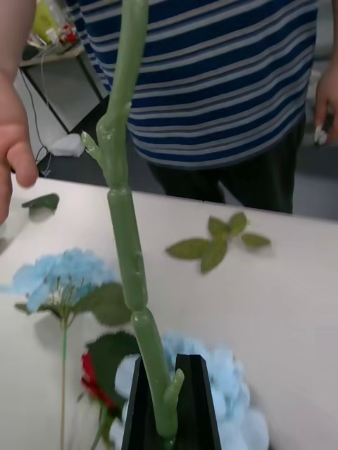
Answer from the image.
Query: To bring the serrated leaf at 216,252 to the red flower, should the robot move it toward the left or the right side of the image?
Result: left
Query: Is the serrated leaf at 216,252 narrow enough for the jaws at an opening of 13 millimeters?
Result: No.
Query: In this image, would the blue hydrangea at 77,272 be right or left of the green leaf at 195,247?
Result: left
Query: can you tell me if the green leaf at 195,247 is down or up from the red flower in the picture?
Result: up
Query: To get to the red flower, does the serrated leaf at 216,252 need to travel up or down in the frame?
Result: down
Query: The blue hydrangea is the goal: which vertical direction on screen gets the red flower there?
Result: up
